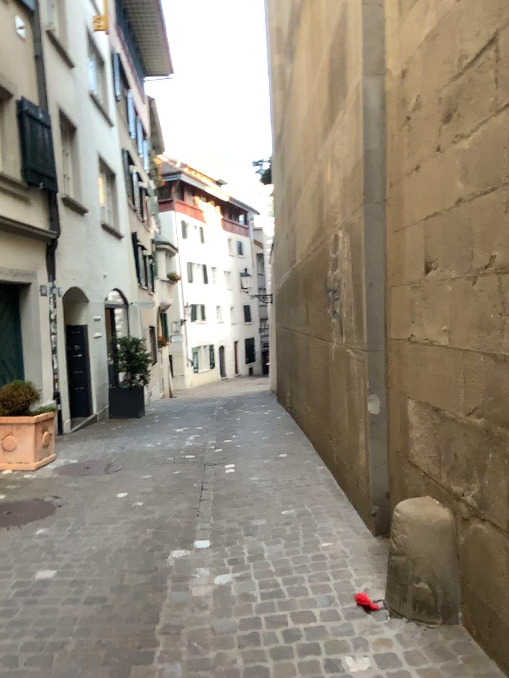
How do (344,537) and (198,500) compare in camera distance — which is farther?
(198,500)

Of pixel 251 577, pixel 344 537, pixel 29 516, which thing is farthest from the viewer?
pixel 29 516

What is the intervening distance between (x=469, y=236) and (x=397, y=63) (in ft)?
4.40

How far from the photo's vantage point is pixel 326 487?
4.51 m

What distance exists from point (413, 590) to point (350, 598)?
1.05 ft

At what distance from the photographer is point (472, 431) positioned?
7.40ft

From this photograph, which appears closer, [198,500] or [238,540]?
[238,540]

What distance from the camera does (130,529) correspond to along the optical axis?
3738 millimetres

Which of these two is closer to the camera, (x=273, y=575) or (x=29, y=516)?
(x=273, y=575)

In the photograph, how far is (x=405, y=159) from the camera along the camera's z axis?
2.92m

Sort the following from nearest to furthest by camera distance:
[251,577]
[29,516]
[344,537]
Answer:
[251,577] < [344,537] < [29,516]

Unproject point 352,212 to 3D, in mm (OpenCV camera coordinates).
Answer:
(696, -840, 3920)

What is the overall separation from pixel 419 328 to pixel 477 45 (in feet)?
4.16

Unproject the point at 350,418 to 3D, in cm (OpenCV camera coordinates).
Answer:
(73, 66, 422)

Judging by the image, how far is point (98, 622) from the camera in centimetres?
253

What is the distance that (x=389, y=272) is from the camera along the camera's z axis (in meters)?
3.20

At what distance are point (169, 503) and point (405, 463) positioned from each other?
6.69 feet

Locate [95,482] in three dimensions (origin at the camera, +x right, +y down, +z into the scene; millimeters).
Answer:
(-1408, 1343, 4984)

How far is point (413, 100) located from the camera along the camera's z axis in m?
2.80

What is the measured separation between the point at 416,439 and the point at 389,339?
2.02 ft

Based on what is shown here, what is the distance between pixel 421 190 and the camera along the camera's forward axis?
271 centimetres

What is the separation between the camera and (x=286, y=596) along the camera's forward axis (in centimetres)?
270

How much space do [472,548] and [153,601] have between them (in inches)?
59.6
